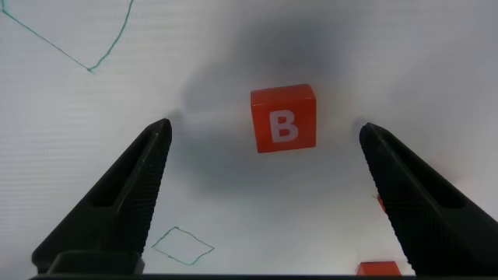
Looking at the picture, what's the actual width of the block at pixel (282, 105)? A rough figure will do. 3 centimetres
